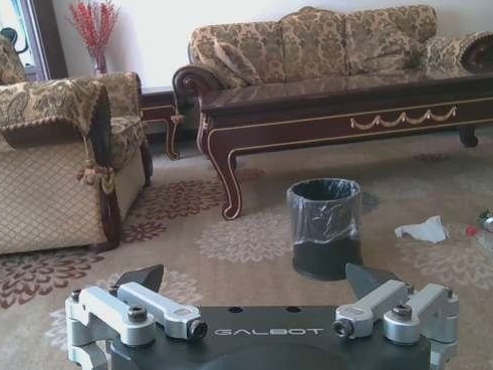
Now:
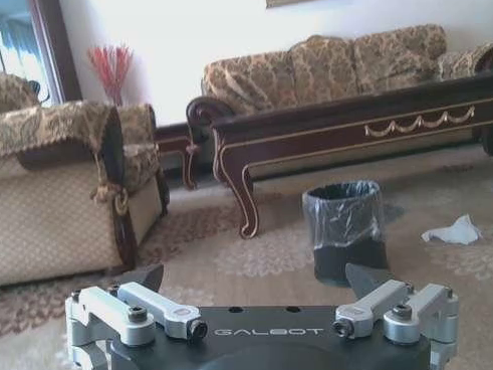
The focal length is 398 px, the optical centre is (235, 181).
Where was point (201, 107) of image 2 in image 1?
[188, 77]
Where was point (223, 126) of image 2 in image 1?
[211, 110]
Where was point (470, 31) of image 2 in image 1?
[461, 14]
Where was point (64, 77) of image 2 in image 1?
[44, 28]
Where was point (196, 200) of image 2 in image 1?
[179, 171]
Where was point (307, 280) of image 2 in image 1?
[286, 269]
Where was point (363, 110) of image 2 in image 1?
[350, 102]
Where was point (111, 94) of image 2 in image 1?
[95, 53]
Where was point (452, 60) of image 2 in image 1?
[440, 46]
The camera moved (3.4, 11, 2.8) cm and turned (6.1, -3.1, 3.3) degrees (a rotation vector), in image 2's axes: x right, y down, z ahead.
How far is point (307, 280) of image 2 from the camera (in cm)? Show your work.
In image 1: (286, 269)
Lens distortion: small
Corrected for the turn = (286, 269) rotated by (-6.1, 3.1, -3.3) degrees = (316, 312)
Disparity in y = 312 - 280 = 32 px
Pixels from centre = 312 - 181 = 131 px
Depth = (focal length * move down - pixels from centre * move ahead) / disparity = (398 * 11 - 131 * 2.8) / 32 = (4378 - 366.8) / 32 = 4011.2 / 32 = 125.3 cm
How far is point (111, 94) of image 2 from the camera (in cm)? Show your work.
In image 1: (95, 53)
Lens distortion: small
Corrected for the turn = (95, 53) rotated by (-6.1, 3.1, -3.3) degrees = (117, 107)
Disparity in y = 107 - 94 = 13 px
Pixels from centre = 107 - 181 = -74 px
Depth = (focal length * move down - pixels from centre * move ahead) / disparity = (398 * 11 - (-74) * 2.8) / 13 = (4378 - (-207.2)) / 13 = 4585.2 / 13 = 352.7 cm
